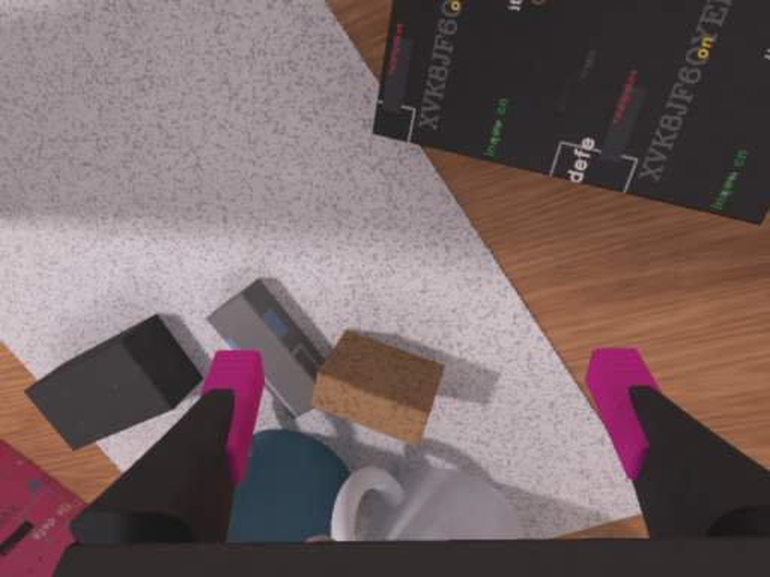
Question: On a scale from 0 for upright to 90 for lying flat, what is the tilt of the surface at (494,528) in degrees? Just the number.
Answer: 0

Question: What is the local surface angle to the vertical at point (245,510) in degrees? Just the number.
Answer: 2

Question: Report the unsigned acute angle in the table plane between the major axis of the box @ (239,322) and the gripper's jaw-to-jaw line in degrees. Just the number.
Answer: 52

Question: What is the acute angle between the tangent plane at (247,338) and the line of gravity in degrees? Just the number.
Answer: 90

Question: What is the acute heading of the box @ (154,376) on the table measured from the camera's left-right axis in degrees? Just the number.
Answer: 31

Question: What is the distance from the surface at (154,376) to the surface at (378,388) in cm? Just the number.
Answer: 12

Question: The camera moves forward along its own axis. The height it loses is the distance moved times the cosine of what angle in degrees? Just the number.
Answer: 29

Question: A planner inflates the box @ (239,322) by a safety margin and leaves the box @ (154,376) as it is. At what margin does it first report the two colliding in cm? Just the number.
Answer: 4

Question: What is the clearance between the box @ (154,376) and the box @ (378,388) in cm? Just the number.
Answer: 8

